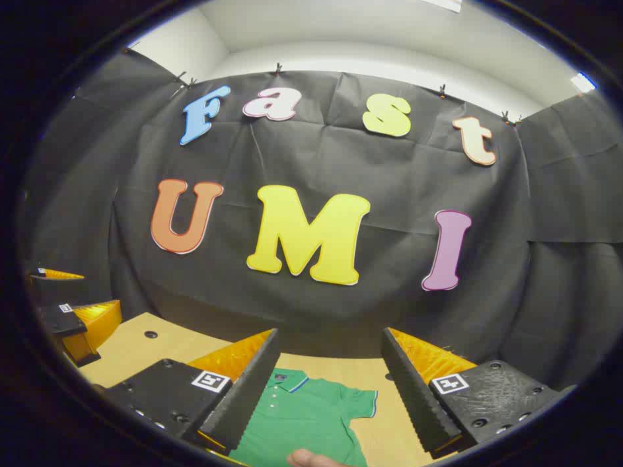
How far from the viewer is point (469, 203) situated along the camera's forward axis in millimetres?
589

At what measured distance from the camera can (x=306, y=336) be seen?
0.65m

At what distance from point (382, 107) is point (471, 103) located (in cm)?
51.6

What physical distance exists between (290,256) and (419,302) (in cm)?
46.8

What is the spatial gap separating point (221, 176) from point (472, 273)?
98.7 cm

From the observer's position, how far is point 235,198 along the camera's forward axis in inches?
26.61

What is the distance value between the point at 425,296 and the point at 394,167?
0.52m

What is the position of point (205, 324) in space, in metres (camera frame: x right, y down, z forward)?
(-0.406, 0.378, 0.645)

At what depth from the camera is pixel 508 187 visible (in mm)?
550

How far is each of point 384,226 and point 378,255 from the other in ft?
0.34

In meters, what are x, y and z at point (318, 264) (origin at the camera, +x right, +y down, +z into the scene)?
(0.019, 0.108, 0.637)

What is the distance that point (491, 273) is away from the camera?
55.9 cm

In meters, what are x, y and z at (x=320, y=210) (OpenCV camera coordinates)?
(0.026, -0.082, 0.654)

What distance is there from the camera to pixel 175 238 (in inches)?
26.06

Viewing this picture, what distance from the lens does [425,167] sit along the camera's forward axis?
25.23 inches

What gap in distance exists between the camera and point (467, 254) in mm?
578

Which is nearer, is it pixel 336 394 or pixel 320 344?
pixel 336 394

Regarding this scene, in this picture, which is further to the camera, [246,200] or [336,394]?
[246,200]

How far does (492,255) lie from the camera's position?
1.850 ft

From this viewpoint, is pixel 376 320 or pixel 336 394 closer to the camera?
pixel 336 394

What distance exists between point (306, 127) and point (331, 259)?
1.777 feet
